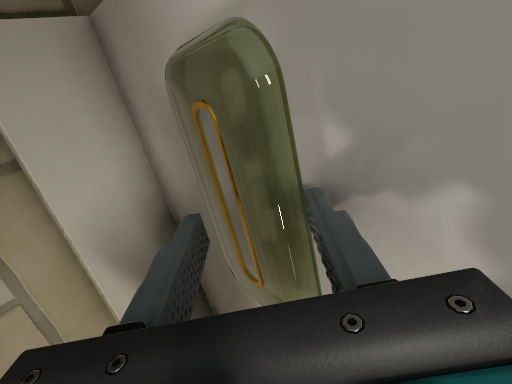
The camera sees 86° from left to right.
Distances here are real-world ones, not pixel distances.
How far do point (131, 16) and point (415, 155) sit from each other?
20.6 cm

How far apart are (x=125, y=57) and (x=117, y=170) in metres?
0.10

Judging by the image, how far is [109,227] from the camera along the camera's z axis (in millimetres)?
262

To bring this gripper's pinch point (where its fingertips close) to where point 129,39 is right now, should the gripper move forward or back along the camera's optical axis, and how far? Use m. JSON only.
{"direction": "forward", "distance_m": 0.057}

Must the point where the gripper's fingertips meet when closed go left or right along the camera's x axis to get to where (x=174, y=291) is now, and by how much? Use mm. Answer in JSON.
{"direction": "left", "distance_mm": 29}

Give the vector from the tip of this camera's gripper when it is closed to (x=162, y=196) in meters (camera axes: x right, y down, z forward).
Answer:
(-0.101, -0.009, 0.146)

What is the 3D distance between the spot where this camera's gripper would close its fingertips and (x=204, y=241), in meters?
0.03

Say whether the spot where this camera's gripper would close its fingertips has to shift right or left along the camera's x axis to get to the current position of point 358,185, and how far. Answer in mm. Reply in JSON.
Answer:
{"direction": "right", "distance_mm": 52}

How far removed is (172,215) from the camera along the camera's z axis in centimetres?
31.0

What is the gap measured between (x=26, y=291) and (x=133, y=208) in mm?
110

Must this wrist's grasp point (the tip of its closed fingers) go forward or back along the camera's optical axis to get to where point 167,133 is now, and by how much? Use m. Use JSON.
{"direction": "forward", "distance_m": 0.083}

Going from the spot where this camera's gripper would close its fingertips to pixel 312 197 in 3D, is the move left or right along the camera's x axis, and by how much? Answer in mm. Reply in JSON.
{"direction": "right", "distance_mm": 29}

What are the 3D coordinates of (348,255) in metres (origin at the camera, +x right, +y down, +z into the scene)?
(0.030, 0.021, 0.090)

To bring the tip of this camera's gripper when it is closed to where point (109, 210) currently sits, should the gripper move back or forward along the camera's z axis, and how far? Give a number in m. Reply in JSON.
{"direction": "forward", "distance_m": 0.109}

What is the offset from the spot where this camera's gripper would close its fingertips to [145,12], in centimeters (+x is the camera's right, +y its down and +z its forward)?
(-7.3, -13.4, 3.0)

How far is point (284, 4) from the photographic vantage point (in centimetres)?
11.9

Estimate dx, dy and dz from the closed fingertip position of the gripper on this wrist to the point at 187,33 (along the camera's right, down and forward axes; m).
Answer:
(-0.041, -0.110, 0.014)

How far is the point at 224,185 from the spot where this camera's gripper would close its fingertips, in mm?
68

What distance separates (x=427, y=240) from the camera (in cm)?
12.5

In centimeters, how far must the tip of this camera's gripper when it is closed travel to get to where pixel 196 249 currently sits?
3.7
